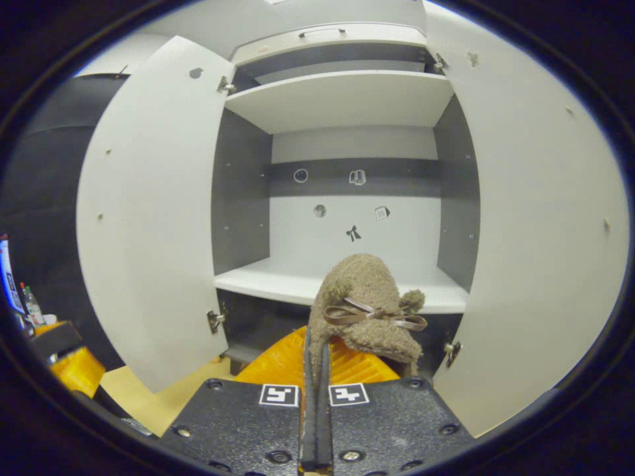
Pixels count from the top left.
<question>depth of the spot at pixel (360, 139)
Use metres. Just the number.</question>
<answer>0.518</answer>
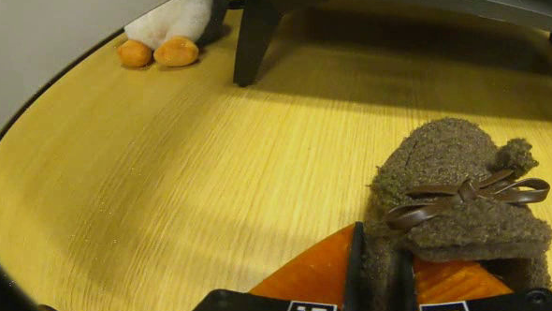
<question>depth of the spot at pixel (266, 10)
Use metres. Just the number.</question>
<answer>0.259</answer>
